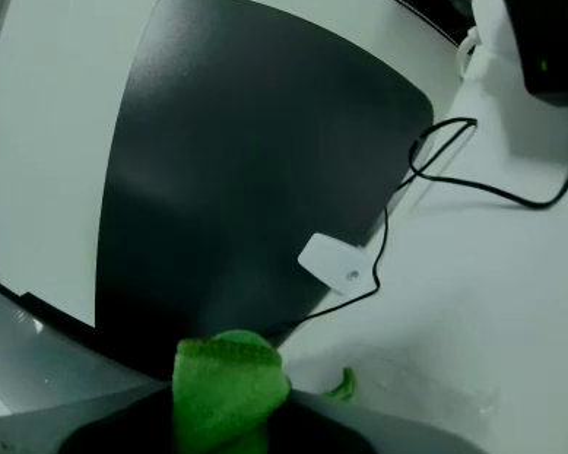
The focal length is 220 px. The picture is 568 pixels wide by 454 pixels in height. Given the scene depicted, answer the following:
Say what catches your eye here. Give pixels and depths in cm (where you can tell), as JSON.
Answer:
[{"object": "cord", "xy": [378, 286]}, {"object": "dark panel", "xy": [250, 151], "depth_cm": 17.1}, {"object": "cloth", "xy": [224, 412], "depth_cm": 6.1}]

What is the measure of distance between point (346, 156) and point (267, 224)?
3.27 inches

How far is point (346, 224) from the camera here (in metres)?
0.198

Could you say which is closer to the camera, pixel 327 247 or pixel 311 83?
pixel 311 83

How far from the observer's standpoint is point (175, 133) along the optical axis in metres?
0.161

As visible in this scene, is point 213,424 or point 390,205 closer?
point 213,424

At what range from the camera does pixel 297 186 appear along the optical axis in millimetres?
183

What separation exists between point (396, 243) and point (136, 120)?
0.773 ft

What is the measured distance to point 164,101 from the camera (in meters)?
0.152

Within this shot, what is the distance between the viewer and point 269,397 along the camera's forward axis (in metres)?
0.069

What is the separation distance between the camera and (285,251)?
202mm

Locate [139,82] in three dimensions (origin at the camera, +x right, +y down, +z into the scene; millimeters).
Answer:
(-107, -125, 145)

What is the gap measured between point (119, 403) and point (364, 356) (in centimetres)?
15.7

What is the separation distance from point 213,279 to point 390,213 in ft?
0.590

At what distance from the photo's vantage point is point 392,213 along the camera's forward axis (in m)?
0.207

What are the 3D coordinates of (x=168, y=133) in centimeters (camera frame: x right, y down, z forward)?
(-8.8, -8.0, 16.0)

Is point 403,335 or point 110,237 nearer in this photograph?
point 403,335

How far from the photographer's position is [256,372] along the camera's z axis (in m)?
0.071
